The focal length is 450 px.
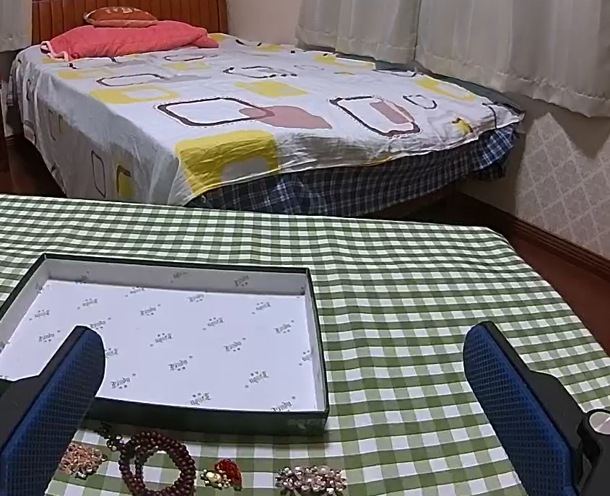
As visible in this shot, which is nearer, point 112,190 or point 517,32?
point 112,190

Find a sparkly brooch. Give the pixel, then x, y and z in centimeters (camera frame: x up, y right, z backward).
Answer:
(311, 482), at (-17.8, 0.7, -30.2)

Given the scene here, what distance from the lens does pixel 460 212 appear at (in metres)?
1.81

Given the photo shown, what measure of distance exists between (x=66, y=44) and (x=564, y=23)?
2.33 m

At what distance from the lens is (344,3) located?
1908 mm

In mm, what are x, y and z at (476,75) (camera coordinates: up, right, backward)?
(681, 705, -1598)

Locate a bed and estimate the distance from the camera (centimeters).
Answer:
(264, 114), 97.9 centimeters

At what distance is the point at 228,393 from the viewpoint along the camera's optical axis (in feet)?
1.25

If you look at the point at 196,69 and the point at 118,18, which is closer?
the point at 196,69

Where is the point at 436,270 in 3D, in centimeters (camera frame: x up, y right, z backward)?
(-3.3, 18.2, -59.6)

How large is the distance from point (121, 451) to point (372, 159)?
0.90m

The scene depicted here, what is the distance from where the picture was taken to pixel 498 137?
4.845 feet

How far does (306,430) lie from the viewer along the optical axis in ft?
1.13

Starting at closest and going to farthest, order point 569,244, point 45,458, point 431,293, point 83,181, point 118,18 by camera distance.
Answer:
point 45,458, point 431,293, point 83,181, point 569,244, point 118,18

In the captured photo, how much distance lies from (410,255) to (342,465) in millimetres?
376

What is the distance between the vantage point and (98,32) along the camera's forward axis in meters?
1.94

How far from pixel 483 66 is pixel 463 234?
3.837 ft

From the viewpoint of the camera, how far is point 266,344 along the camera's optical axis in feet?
1.45

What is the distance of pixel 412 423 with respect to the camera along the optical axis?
0.37 m
